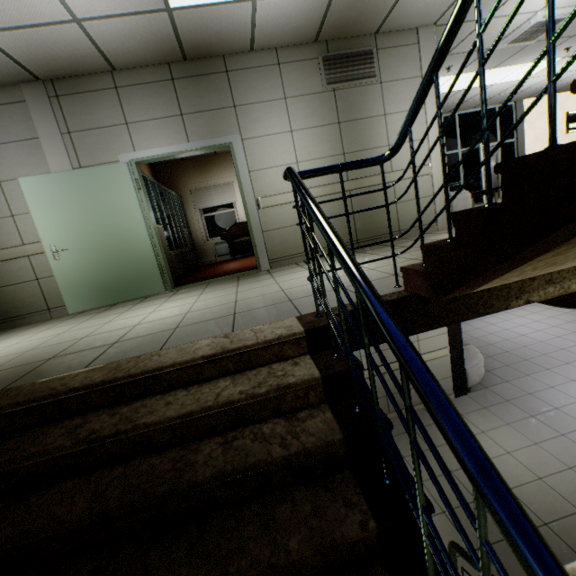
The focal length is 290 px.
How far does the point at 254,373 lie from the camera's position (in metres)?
1.73

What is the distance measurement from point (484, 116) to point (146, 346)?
94.6 inches

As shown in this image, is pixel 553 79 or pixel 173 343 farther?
pixel 173 343

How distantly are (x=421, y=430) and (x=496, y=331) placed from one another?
31.0 feet

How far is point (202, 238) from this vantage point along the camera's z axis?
952cm

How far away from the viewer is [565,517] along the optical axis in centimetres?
356

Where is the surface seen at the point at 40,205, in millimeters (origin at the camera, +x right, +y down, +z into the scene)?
(-3548, -1178, 4121)

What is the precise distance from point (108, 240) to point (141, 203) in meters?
0.75

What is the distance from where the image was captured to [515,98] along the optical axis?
392 inches

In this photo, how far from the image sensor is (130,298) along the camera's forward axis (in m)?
4.59

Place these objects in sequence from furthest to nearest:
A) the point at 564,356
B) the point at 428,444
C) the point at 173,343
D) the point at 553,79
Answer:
1. the point at 564,356
2. the point at 173,343
3. the point at 553,79
4. the point at 428,444

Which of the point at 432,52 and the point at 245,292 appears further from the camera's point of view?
the point at 432,52

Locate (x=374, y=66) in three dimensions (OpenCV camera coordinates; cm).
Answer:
(141, -360, 467)

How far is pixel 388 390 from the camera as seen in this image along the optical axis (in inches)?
40.3

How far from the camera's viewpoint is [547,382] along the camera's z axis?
5891 mm

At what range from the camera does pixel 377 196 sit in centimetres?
507

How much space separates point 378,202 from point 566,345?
625cm

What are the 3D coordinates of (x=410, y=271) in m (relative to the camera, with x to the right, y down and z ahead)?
(0.86, -0.12, 2.01)

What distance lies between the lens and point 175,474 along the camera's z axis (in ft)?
4.30

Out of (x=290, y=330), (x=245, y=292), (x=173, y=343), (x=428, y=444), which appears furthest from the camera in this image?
(x=245, y=292)

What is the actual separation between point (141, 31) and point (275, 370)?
441 cm

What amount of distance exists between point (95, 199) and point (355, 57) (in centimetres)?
459
